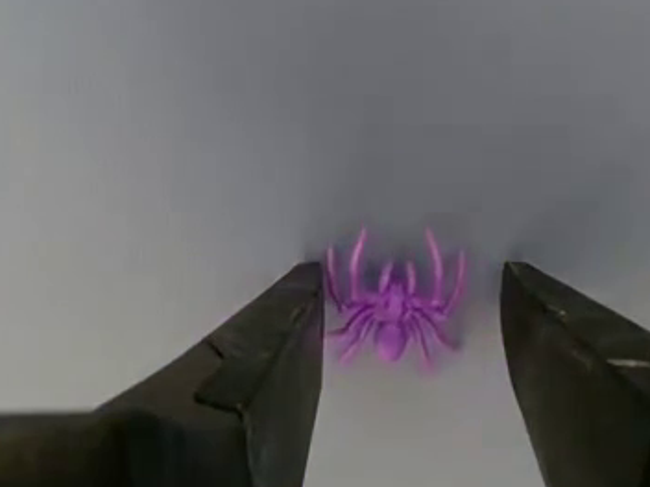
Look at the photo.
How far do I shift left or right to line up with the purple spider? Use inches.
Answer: left 0.2 in
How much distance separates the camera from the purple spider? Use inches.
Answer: 4.3 in
